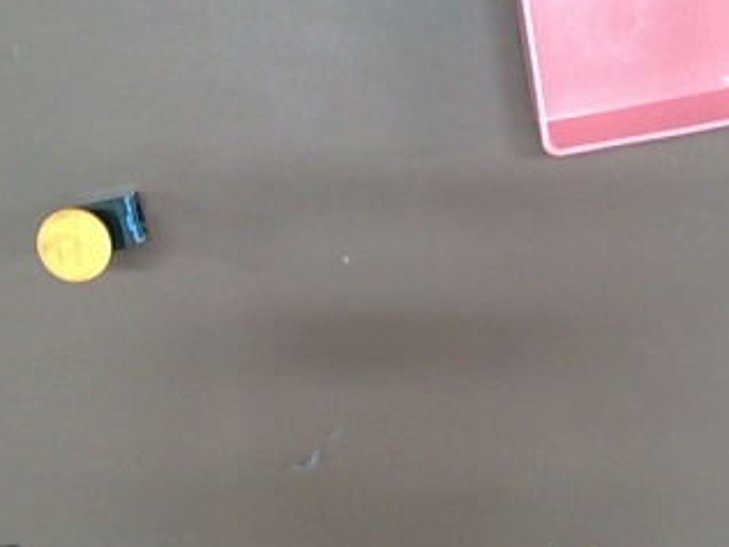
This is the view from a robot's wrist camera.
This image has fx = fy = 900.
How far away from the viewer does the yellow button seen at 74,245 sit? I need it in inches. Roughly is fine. From the lens, the yellow button seen at 74,245 is about 18in away.
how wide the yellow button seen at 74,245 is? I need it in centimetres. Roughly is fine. The breadth of the yellow button seen at 74,245 is about 4cm.
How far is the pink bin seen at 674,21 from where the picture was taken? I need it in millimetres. Seen from the camera, the pink bin seen at 674,21 lies at a depth of 502mm.
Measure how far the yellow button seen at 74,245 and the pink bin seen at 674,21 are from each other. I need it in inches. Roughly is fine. The Euclidean distance from the yellow button seen at 74,245 to the pink bin seen at 674,21 measures 14in.
